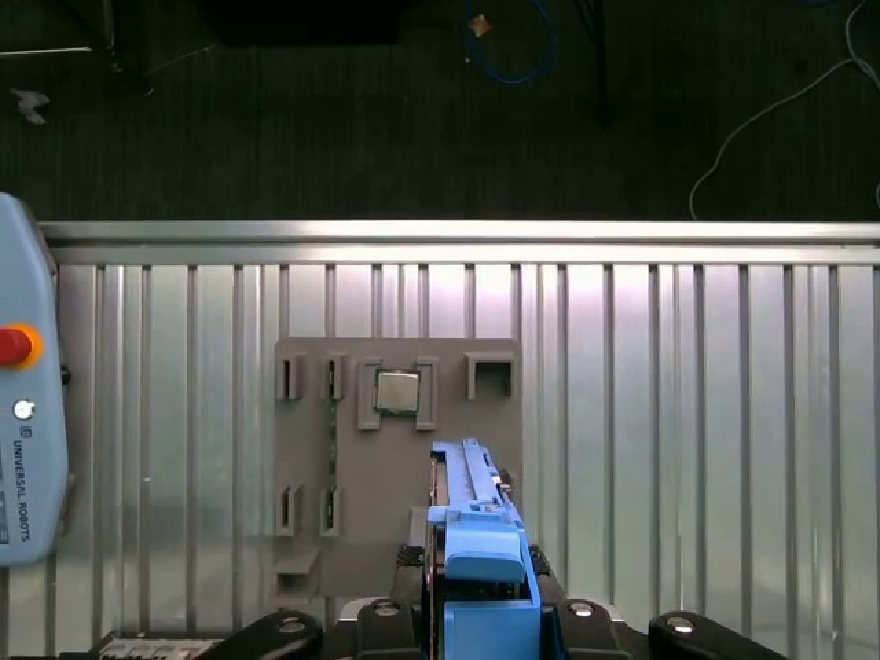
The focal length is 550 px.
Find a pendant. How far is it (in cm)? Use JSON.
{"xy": [21, 455], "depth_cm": 42.0}
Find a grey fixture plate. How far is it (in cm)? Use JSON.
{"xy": [398, 455], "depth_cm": 45.3}
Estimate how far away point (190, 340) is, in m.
0.46
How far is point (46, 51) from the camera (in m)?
1.17
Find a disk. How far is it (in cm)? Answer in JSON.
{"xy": [475, 530], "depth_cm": 12.7}
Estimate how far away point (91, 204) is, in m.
1.29
